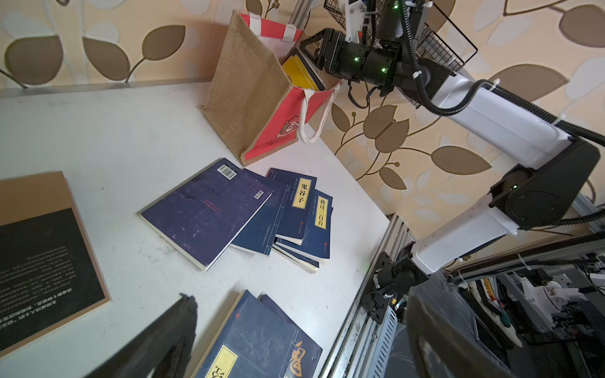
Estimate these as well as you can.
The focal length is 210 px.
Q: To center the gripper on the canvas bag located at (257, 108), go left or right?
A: My answer: left.
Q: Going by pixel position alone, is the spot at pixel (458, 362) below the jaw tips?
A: Yes.
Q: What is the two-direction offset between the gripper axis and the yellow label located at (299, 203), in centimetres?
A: It's 0.5 cm left and 17.5 cm down.
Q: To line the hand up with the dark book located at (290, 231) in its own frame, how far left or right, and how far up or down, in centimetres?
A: You'd move 2.3 cm left and 19.9 cm down.
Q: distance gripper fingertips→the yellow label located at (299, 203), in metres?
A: About 0.416 m straight-line.
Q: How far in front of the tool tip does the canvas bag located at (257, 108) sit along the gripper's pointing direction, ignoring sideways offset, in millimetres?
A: Looks like 421 mm.
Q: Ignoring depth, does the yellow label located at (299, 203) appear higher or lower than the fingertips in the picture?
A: In the picture, the yellow label located at (299, 203) appears higher than the fingertips.
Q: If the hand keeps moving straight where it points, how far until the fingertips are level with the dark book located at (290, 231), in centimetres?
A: Approx. 30.8 cm.
